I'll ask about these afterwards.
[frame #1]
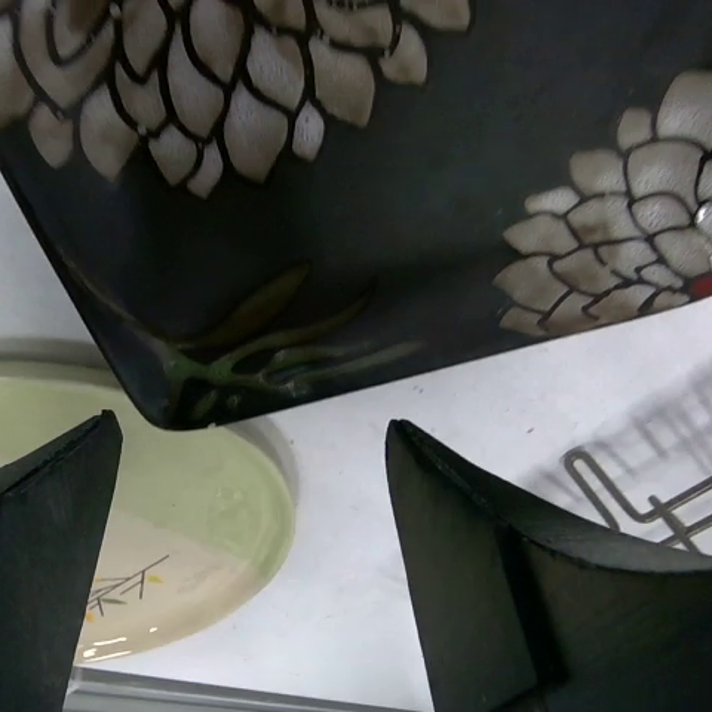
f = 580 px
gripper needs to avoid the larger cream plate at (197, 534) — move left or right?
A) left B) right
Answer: B)
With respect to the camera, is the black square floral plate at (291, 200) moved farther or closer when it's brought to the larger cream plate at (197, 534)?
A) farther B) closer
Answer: A)
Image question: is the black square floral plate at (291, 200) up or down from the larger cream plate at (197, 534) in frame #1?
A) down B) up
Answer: B)
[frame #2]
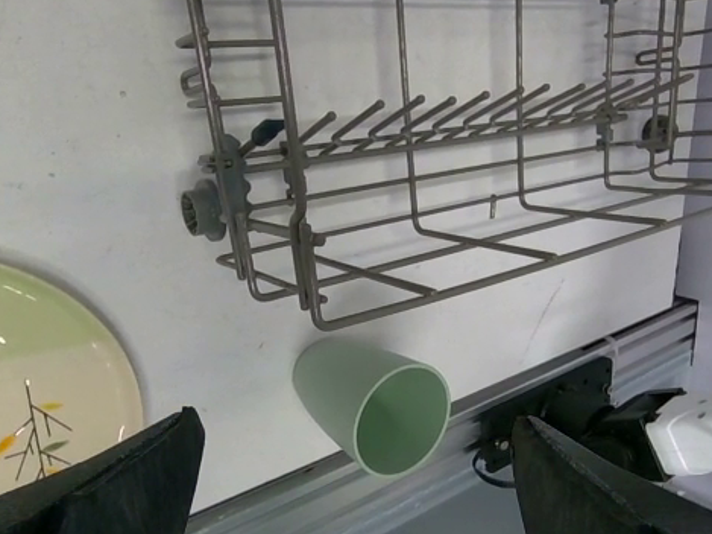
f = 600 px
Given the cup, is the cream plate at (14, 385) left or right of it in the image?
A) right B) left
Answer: B)
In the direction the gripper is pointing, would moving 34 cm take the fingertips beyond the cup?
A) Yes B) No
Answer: A)
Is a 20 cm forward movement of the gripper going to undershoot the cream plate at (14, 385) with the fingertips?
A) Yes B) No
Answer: B)
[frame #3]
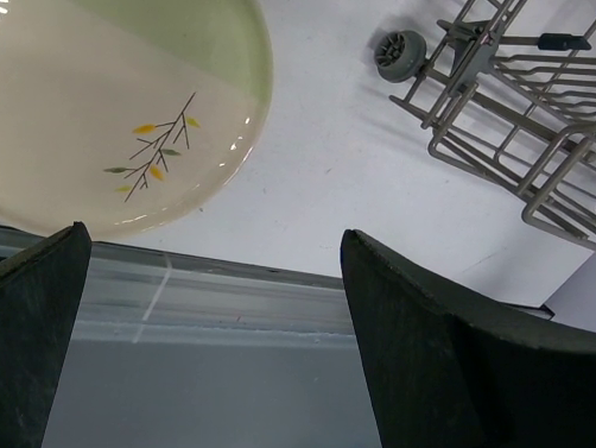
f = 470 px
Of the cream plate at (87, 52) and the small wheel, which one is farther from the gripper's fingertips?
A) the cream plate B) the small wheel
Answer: B)
